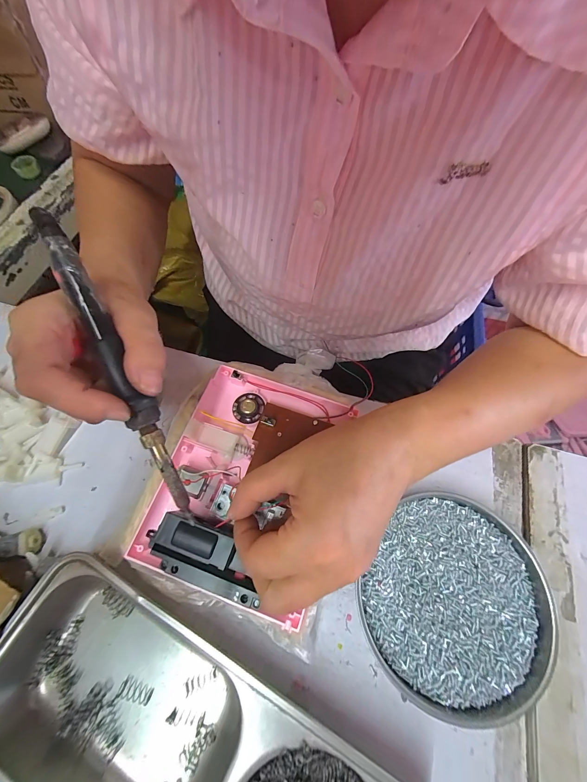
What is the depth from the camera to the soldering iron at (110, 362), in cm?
16.9
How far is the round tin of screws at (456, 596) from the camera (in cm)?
21.9
